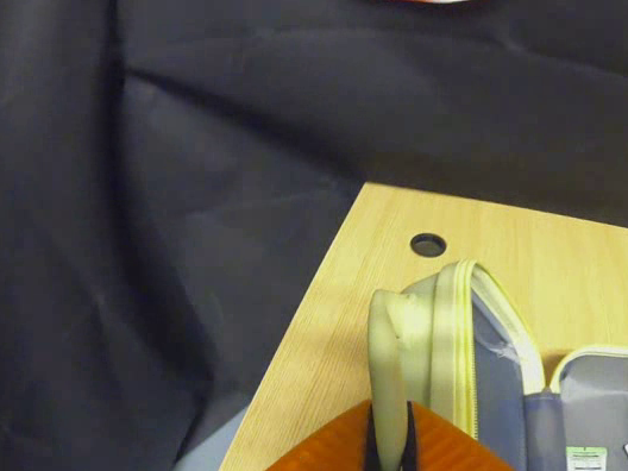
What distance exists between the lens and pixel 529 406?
0.938 feet

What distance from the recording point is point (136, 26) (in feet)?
1.605

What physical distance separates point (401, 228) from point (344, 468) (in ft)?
1.787

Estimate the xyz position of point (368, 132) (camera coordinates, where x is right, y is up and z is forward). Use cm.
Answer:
(8.0, 18.4, 57.5)

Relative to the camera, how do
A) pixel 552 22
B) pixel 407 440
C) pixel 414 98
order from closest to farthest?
pixel 407 440, pixel 552 22, pixel 414 98

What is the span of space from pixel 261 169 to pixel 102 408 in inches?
25.07

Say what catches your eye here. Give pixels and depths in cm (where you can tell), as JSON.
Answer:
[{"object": "pale yellow-green suitcase", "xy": [454, 332]}, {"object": "green label", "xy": [585, 469], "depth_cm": 24.8}]

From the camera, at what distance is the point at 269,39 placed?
47.9 centimetres

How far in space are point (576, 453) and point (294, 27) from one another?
0.689 metres

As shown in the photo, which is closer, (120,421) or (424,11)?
(424,11)

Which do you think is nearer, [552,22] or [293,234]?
[552,22]

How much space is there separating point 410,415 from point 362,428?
0.067ft

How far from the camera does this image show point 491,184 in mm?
575

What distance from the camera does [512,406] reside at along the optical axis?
0.937 feet

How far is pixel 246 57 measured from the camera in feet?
1.683

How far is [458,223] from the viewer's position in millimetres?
605

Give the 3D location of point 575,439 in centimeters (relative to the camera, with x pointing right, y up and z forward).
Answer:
(26.7, -25.5, 28.1)

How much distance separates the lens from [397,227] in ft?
2.008
